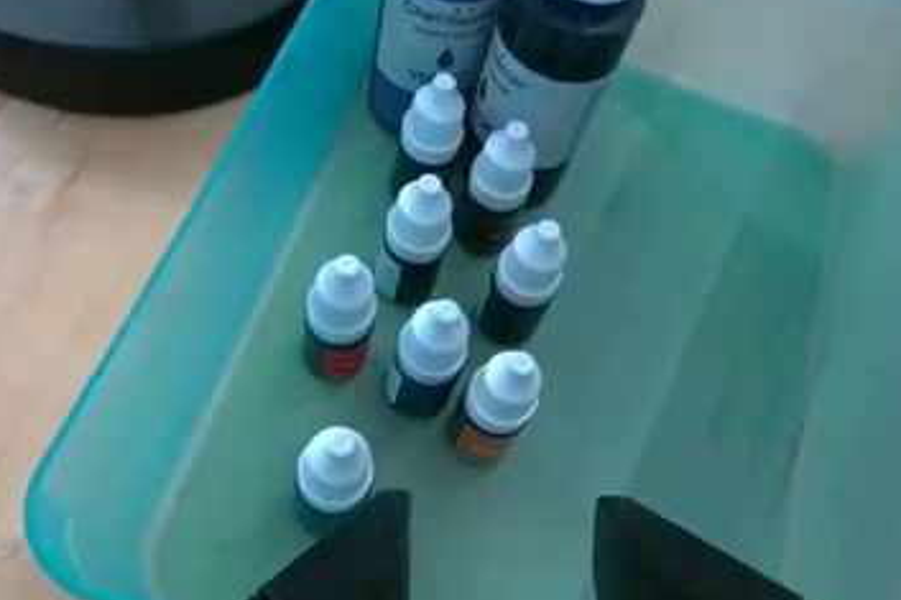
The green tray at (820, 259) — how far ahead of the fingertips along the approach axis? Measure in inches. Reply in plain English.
Approx. 7.5 inches.
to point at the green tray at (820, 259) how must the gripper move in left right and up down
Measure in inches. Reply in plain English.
Approximately 4.8 inches to the right and 0.1 inches up.
